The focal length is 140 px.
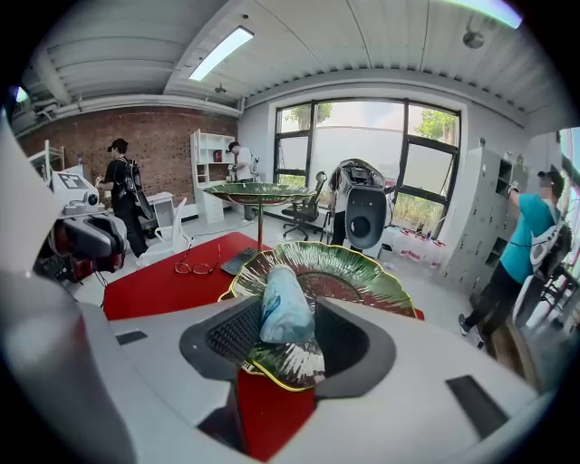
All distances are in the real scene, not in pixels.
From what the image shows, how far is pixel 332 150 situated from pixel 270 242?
6.898 ft

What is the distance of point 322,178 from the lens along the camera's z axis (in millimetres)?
2047

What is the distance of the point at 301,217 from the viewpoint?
2.282 meters

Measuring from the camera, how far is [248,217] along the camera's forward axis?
10.292 ft

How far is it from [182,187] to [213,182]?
0.739 meters

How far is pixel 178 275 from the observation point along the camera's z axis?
0.363 metres

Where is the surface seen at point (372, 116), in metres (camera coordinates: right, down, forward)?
(1.460, -1.994, 1.760)

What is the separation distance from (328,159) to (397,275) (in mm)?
2354

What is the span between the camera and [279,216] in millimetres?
3248

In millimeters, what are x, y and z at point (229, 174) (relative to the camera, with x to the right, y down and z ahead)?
(-1585, -1521, 3405)

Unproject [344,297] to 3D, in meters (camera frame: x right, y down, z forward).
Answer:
(0.070, 0.084, 0.154)

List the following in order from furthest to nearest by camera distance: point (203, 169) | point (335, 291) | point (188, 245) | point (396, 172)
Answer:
point (203, 169), point (396, 172), point (188, 245), point (335, 291)

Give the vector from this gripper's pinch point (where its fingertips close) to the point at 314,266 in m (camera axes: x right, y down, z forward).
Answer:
(0.044, 0.000, 0.087)

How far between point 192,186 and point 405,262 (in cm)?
447.1

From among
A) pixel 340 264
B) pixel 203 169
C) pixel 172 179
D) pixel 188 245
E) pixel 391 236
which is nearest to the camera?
pixel 340 264

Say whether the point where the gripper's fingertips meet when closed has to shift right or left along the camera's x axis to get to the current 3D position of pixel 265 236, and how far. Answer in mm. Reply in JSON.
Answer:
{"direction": "left", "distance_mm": 406}

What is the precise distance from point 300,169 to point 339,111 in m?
1.452

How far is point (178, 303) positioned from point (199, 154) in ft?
9.781

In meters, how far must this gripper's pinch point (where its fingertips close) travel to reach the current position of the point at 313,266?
0.096

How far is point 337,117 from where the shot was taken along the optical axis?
209.1 cm

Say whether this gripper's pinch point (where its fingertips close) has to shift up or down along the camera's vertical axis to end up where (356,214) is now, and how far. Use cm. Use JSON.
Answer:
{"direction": "up", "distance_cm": 18.0}

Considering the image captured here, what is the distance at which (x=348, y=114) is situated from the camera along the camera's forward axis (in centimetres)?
196.8

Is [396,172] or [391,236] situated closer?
[396,172]

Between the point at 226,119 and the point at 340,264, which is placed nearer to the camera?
the point at 340,264

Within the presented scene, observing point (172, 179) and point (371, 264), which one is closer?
point (371, 264)

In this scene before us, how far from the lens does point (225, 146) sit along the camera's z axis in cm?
289.5

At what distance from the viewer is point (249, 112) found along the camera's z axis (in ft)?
9.066
